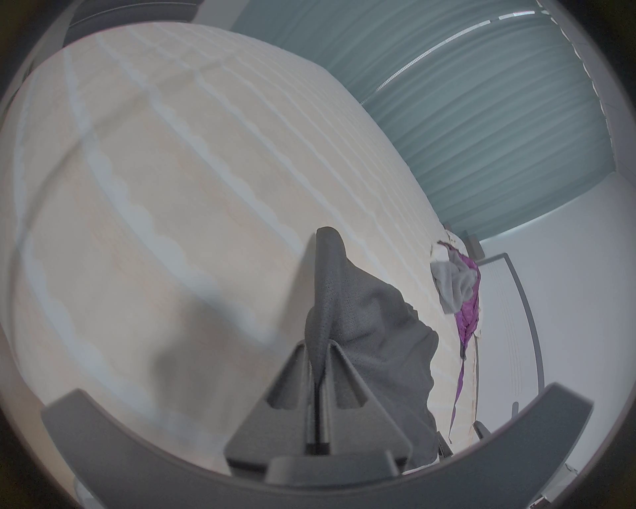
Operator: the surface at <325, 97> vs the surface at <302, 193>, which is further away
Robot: The surface at <325, 97>.
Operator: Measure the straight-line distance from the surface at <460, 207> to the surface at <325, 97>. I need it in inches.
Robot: 62.8 inches.
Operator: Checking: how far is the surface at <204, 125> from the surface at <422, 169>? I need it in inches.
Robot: 64.2 inches.
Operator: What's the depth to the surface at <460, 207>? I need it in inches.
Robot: 50.8 inches.
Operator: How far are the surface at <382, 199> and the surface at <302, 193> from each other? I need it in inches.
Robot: 8.9 inches.
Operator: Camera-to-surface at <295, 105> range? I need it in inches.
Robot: 9.8 inches.
